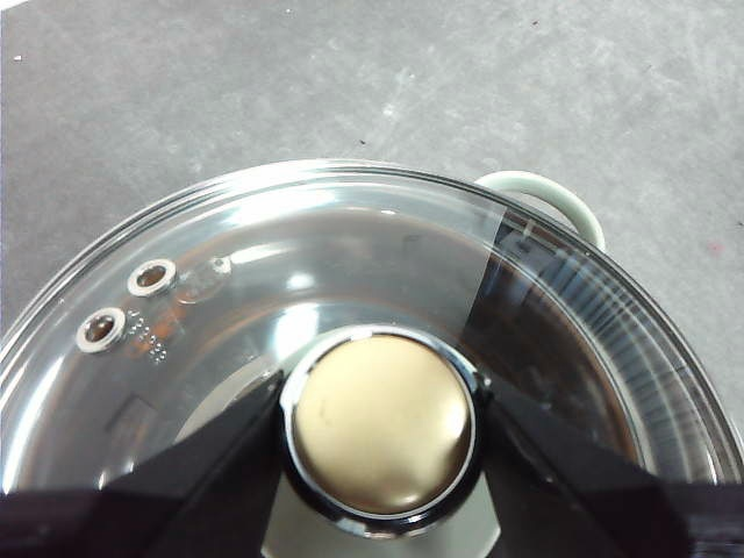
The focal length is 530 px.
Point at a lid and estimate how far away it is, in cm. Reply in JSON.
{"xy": [221, 279], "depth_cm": 19.7}
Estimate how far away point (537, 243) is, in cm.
19.7
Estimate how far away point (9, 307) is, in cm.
32.6
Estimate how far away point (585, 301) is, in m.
0.190
